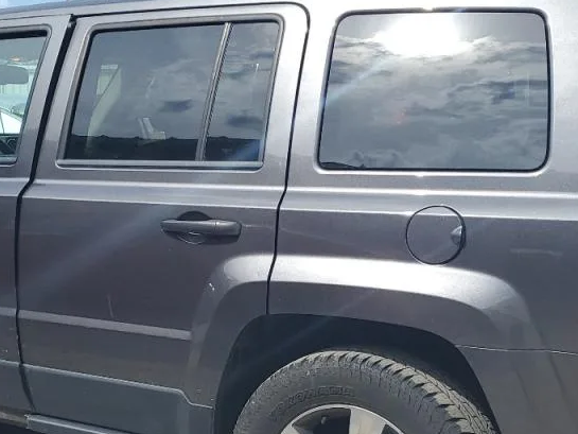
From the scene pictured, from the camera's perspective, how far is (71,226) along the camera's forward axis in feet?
12.4

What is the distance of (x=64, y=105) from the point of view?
3961 millimetres

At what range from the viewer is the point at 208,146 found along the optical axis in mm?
3608

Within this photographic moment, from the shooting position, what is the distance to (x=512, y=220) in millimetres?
3019

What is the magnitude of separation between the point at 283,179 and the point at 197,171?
350 mm

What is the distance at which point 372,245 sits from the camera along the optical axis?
3.19 m

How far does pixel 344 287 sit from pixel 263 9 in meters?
1.03

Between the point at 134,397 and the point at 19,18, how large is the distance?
63.7 inches

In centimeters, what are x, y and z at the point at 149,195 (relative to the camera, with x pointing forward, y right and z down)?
(363, -49, -7)

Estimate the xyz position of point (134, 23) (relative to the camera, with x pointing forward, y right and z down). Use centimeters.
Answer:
(390, -57, -71)

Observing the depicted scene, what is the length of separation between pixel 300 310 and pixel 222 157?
0.62m

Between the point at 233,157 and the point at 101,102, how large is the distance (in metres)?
0.67

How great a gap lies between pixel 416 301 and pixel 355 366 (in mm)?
283

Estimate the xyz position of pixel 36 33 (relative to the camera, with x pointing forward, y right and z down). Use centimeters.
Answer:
(414, -100, -72)

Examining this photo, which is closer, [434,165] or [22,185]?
[434,165]

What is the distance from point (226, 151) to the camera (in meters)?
3.57

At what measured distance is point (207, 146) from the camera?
361cm

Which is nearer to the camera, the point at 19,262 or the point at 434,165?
the point at 434,165

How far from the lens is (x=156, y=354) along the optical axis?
3.62 m

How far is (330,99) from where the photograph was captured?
3408 millimetres
